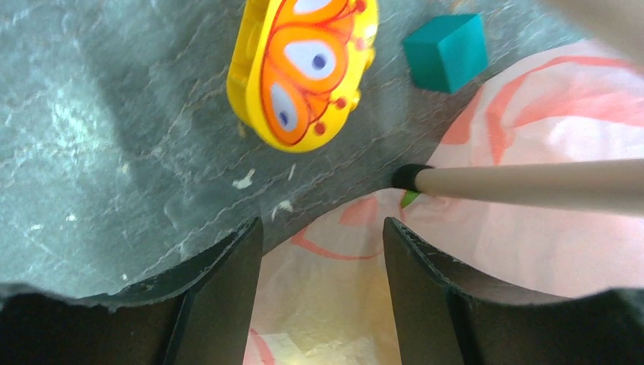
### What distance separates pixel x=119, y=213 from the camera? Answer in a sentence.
The depth is 12.8 cm.

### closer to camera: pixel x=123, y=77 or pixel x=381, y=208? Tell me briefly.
Pixel x=123, y=77.

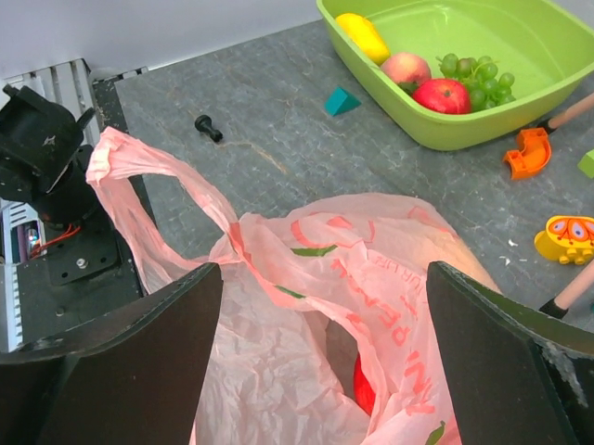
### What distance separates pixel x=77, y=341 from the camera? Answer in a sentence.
The depth is 7.9 cm.

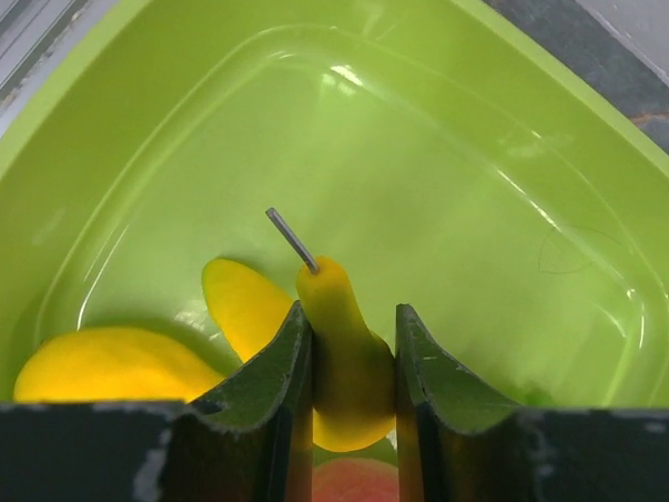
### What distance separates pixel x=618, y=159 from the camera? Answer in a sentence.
The depth is 21.7 cm.

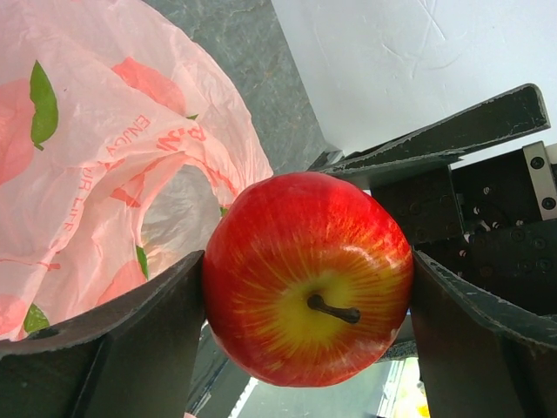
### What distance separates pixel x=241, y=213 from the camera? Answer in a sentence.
The depth is 12.4 cm.

